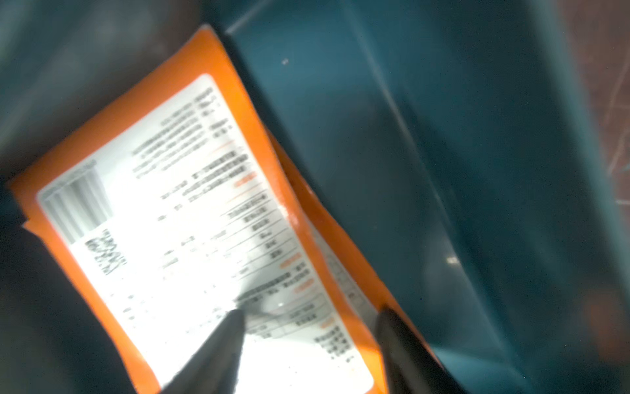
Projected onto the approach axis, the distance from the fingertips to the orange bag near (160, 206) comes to 0.5 inches.
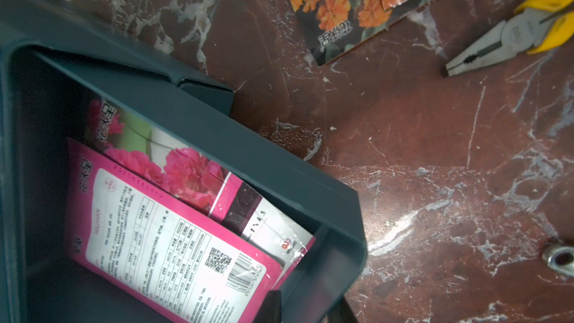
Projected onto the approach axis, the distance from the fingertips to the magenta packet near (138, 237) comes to 2.6 inches.
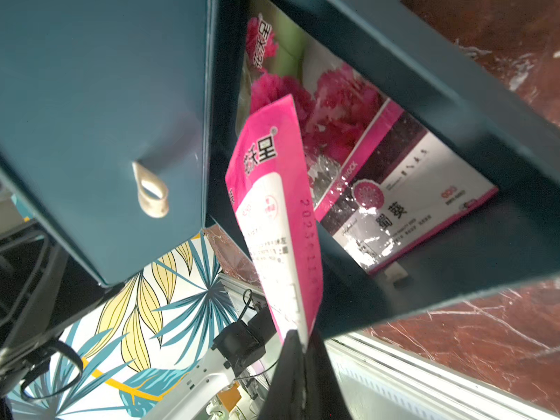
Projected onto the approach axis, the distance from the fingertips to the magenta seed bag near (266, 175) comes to 1.0 inches.
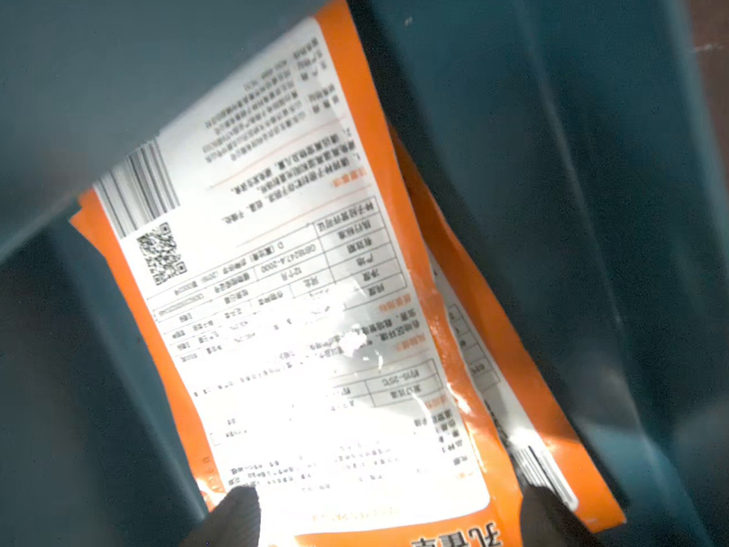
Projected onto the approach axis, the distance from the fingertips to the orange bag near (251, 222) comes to 2.1 inches.
